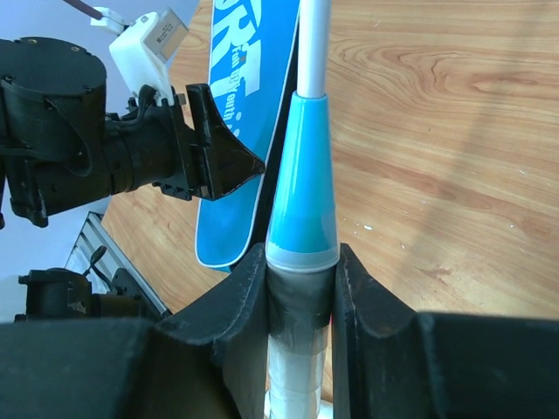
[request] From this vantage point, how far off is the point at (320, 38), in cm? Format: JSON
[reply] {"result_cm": 8.4}
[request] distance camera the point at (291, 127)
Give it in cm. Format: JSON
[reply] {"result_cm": 9.7}
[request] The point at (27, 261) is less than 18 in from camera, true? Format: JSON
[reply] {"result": false}
